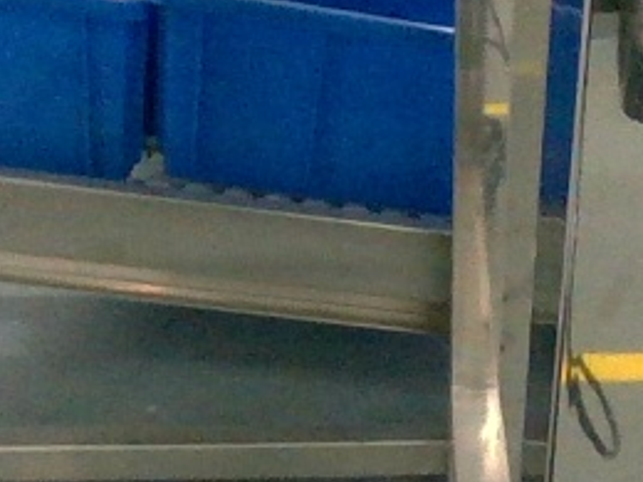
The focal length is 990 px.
Estimate how far from the lens pixel 63,53 is. Give it in centimeters. Round it. Say it as you would aloud.

eighty-five centimetres

Please tell me the depth of pixel 137,161 as seen from the camera. Give it in centimeters. Round it. Say it as you would aloud.

ninety-one centimetres

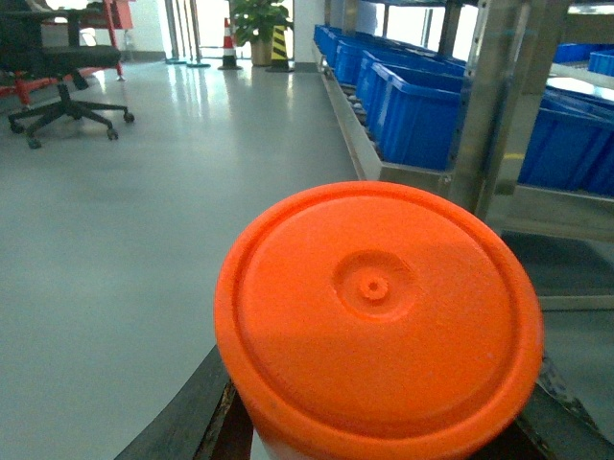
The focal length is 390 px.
Estimate how far from the lens pixel 478,389 is. Give it in centimeters. Round it. Say it as you would aloud.

six centimetres

Please tell me the depth of pixel 460,303 as seen from the camera. Give it in centimeters. Round it. Say it as you would aloud.

six centimetres

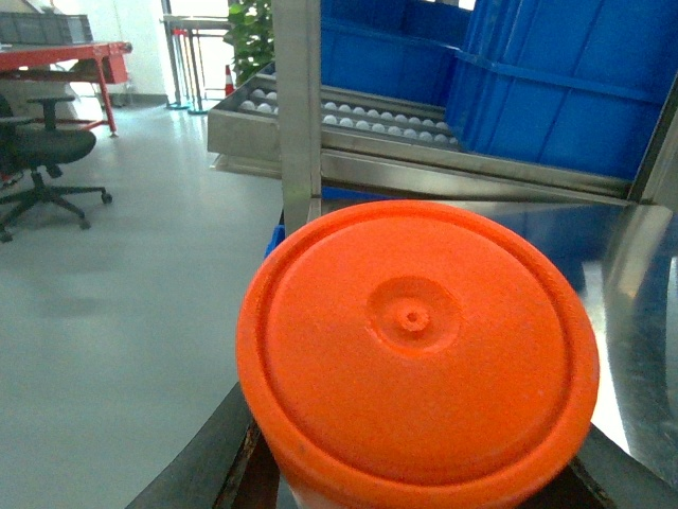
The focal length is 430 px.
Estimate how far from the lens pixel 485,24 is. Give it in centimeters. Round it. Say it as you would aloud.

seventy-nine centimetres

Please tell me the depth of pixel 477,331 as seen from the camera. Give it in centimeters. Round it. Say it as you would aloud.

six centimetres

